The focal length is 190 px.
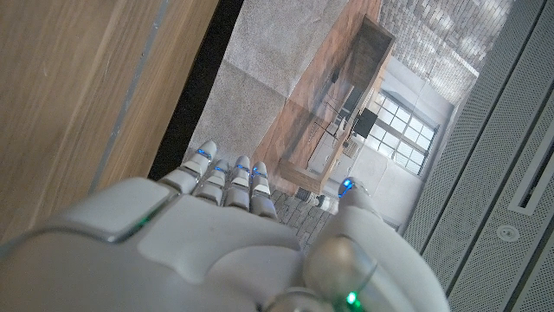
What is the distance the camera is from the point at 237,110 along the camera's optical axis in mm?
518

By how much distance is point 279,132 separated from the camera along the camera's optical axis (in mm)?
552

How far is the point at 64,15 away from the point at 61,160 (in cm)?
14.0

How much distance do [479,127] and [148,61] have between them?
68.46 inches

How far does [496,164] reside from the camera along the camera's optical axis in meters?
1.075

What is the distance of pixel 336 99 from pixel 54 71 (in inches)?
22.15

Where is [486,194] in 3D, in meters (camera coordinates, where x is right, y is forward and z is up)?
(1.182, 1.062, -0.174)

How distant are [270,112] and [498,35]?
32.79 inches

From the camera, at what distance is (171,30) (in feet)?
1.073

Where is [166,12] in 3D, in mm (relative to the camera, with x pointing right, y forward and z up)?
(-161, 290, 206)

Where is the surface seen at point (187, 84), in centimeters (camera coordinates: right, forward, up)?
(-23.0, 51.3, 18.8)

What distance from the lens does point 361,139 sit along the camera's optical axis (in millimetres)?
612

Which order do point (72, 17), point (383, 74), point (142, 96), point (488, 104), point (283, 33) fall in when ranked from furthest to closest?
point (488, 104) > point (383, 74) > point (283, 33) > point (142, 96) > point (72, 17)

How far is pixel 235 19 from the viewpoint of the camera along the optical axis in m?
0.505

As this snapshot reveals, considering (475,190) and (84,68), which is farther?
(475,190)

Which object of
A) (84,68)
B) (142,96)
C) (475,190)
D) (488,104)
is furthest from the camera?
(488,104)

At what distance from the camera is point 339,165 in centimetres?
61.1

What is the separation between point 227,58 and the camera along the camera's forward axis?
0.487 meters

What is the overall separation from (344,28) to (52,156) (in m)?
0.649

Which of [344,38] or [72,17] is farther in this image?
[344,38]

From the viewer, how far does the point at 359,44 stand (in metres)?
0.560

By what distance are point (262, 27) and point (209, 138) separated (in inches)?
11.83
